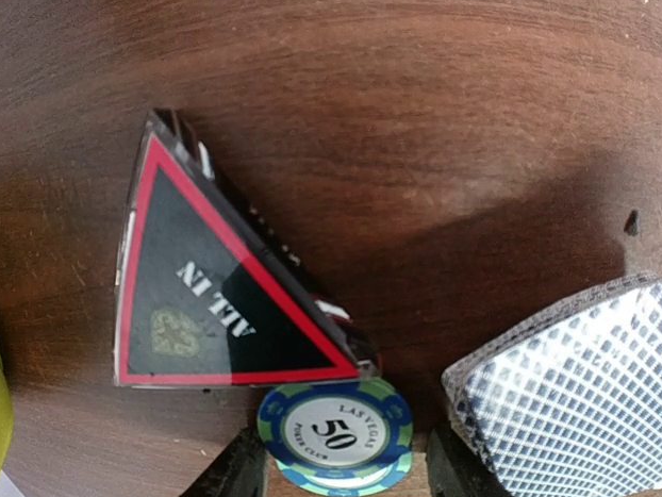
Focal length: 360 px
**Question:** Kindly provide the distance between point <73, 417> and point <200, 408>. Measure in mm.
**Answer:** 61 millimeters

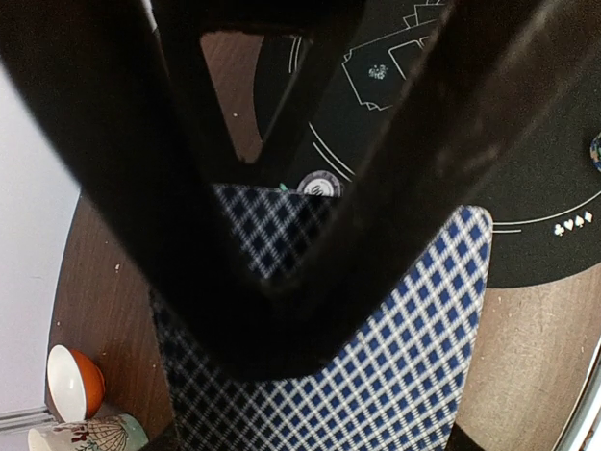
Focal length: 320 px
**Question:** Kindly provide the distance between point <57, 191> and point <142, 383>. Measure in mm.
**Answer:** 344 millimeters

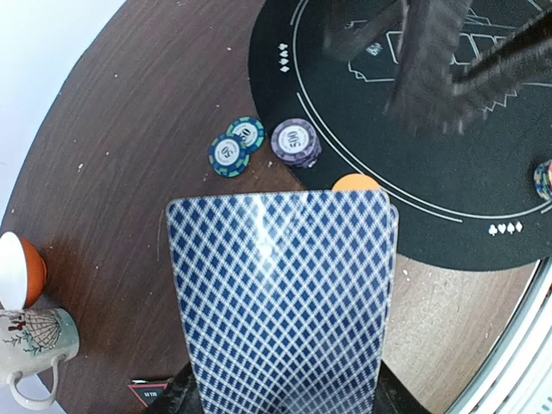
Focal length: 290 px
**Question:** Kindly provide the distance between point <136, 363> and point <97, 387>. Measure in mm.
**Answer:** 100 millimeters

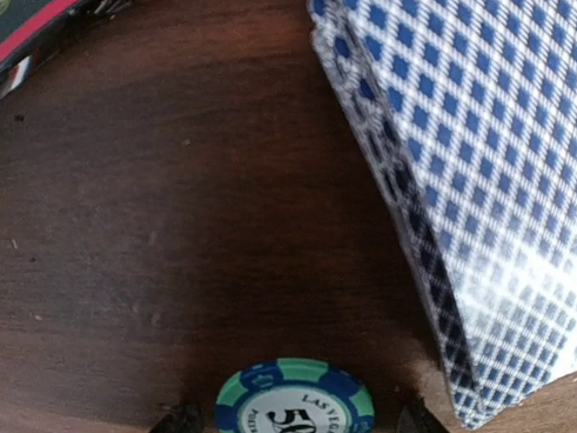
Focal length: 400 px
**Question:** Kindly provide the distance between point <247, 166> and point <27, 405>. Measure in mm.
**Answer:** 106 millimeters

